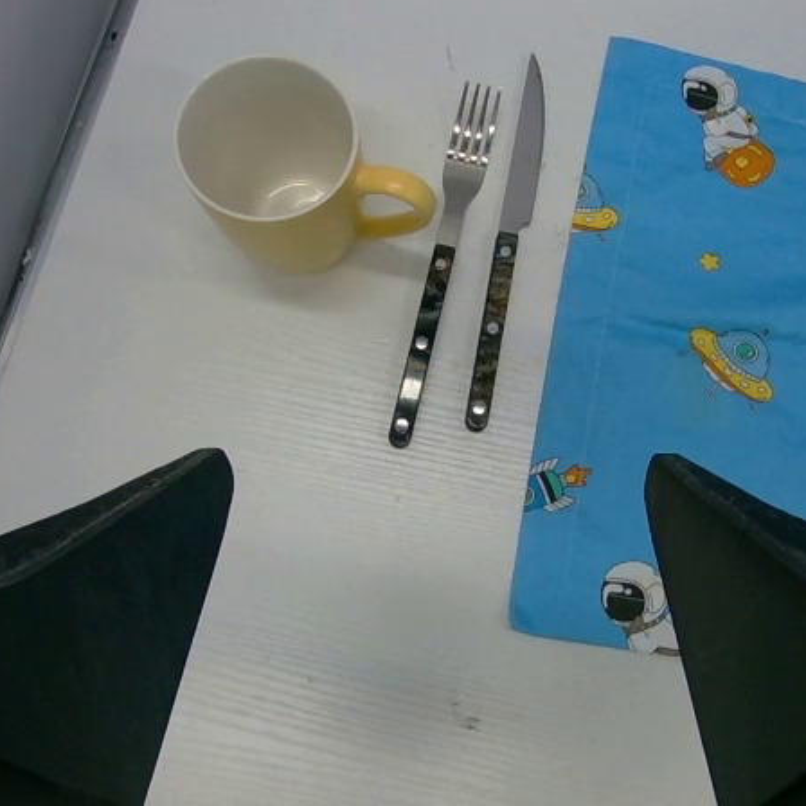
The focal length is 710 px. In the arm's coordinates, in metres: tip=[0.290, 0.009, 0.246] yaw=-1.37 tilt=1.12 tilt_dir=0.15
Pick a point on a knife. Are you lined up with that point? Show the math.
Knife: at (517, 211)
Going straight down, the gripper lands at: (415, 518)
Error right in the image ≈ 0.056 m
Error up in the image ≈ 0.176 m
Image right, in the arm's axes = (cos(yaw), sin(yaw)) = (cos(-1.37), sin(-1.37)) = (0.199, -0.980)
Image up, in the arm's axes = (-sin(yaw), cos(yaw)) = (0.980, 0.199)
Move = error right × image right + error up × image up = 0.056 × (0.199, -0.980) + 0.176 × (0.980, 0.199) = (0.184, -0.020) m
Goal = tip + move = (0.290, 0.009) + (0.184, -0.020) = (0.474, -0.011) m
Length of the move = √(0.184² + (-0.020)²) = 0.185 m
Lined up (within 0.02 m)? 0.185 ≥ 0.02, so no
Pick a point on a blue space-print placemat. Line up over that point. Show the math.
Blue space-print placemat: at (801, 297)
Going straight down, the gripper lands at: (415, 518)
Error right in the image ≈ 0.225 m
Error up in the image ≈ 0.129 m
Image right, in the arm's axes = (cos(yaw), sin(yaw)) = (cos(-1.37), sin(-1.37)) = (0.199, -0.980)
Image up, in the arm's axes = (-sin(yaw), cos(yaw)) = (0.980, 0.199)
Move = error right × image right + error up × image up = 0.225 × (0.199, -0.980) + 0.129 × (0.980, 0.199) = (0.171, -0.195) m
Goal = tip + move = (0.290, 0.009) + (0.171, -0.195) = (0.461, -0.186) m
Length of the move = √(0.171² + (-0.195)²) = 0.259 m
Lined up before moving (within 0.02 m)? 0.259 ≥ 0.02, so no
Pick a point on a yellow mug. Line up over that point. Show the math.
Yellow mug: at (265, 130)
Going straight down, the gripper lands at: (415, 518)
Error right in the image ≈ -0.080 m
Error up in the image ≈ 0.188 m
Image right, in the arm's axes = (cos(yaw), sin(yaw)) = (cos(-1.37), sin(-1.37)) = (0.199, -0.980)
Image up, in the arm's axes = (-sin(yaw), cos(yaw)) = (0.980, 0.199)
Move = error right × image right + error up × image up = -0.080 × (0.199, -0.980) + 0.188 × (0.980, 0.199) = (0.168, 0.116) m
Goal = tip + move = (0.290, 0.009) + (0.168, 0.116) = (0.458, 0.125) m
Length of the move = √(0.168² + 0.116²) = 0.204 m
Lined up before moving (within 0.02 m)? 0.204 ≥ 0.02, so no
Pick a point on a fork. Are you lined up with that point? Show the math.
Fork: at (474, 132)
Going straight down, the gripper lands at: (415, 518)
Error right in the image ≈ 0.031 m
Error up in the image ≈ 0.226 m
Image right, in the arm's axes = (cos(yaw), sin(yaw)) = (cos(-1.37), sin(-1.37)) = (0.199, -0.980)
Image up, in the arm's axes = (-sin(yaw), cos(yaw)) = (0.980, 0.199)
Move = error right × image right + error up × image up = 0.031 × (0.199, -0.980) + 0.226 × (0.980, 0.199) = (0.228, 0.015) m
Goal = tip + move = (0.290, 0.009) + (0.228, 0.015) = (0.518, 0.024) m
Length of the move = √(0.228² + 0.015²) = 0.228 m
Lined up (within 0.02 m)? 0.228 ≥ 0.02, so no
